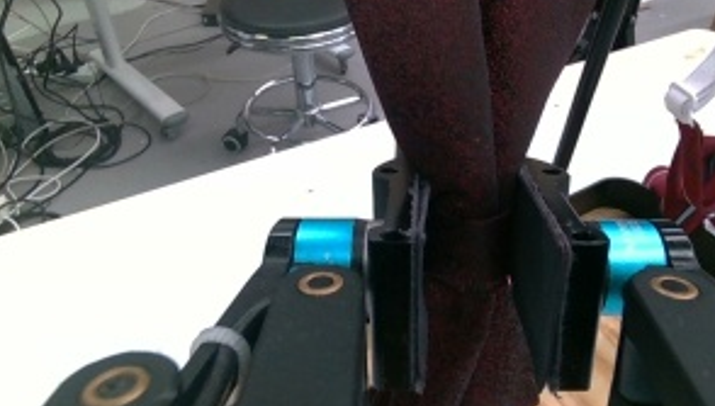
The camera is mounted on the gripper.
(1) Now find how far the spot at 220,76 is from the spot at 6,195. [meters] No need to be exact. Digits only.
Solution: 0.7
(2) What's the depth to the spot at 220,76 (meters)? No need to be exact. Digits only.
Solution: 1.7
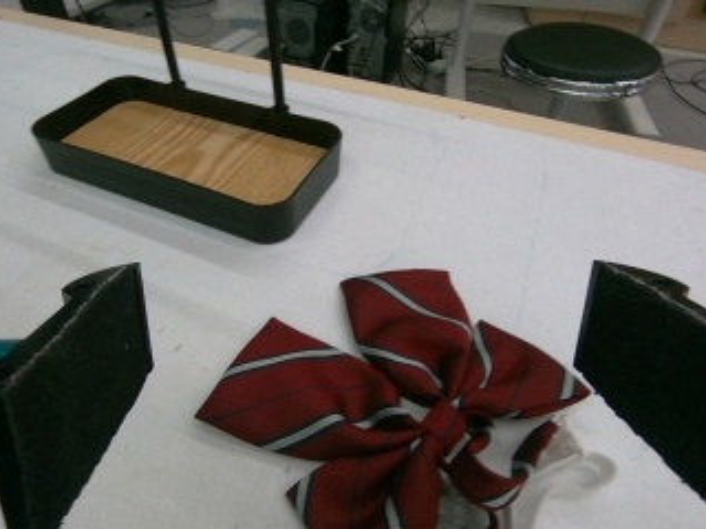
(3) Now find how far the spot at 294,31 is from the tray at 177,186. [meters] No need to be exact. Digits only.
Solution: 1.4
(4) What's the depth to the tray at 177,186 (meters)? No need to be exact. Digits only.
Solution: 0.3
